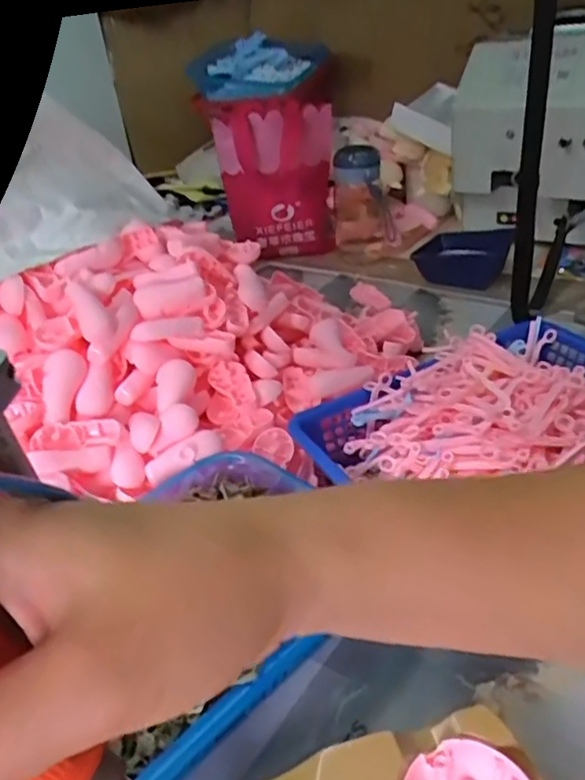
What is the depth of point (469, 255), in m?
0.861
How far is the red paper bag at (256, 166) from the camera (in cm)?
96.2
